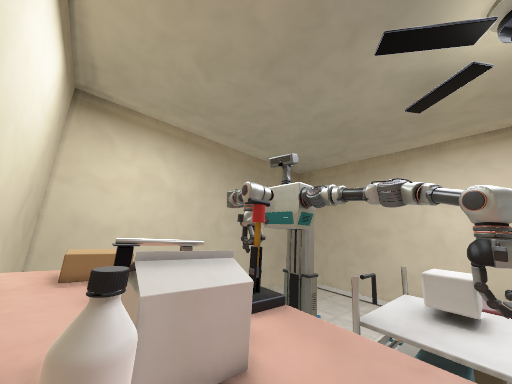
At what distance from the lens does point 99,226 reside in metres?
2.62

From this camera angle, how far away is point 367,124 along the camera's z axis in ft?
9.88

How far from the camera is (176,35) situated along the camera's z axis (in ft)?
5.95

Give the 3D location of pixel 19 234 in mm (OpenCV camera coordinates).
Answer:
(-2114, 380, 1764)

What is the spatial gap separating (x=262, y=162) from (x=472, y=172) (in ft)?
11.88

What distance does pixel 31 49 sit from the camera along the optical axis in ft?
3.83

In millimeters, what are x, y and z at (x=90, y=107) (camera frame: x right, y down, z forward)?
(-2265, -1157, 2700)

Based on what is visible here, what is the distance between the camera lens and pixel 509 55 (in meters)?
1.79

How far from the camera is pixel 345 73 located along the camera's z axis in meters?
2.11

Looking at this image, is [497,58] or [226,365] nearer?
[226,365]

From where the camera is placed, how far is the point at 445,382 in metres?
0.32

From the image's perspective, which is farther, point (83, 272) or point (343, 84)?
point (343, 84)

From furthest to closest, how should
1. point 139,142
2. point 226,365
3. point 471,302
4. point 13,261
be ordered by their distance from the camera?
point 139,142
point 13,261
point 471,302
point 226,365

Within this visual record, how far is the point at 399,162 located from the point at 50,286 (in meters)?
4.75

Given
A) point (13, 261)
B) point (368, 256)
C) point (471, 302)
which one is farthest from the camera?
point (368, 256)

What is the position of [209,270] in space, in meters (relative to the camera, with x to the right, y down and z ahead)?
(-0.079, 0.133, 0.335)

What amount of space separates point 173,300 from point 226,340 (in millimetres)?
114

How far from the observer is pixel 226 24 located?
1.69 meters

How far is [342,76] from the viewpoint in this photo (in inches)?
84.66

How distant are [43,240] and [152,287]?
3.11 metres

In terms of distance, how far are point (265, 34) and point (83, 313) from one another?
2.20m

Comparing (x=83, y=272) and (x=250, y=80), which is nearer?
(x=83, y=272)

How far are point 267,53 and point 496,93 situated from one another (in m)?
2.65
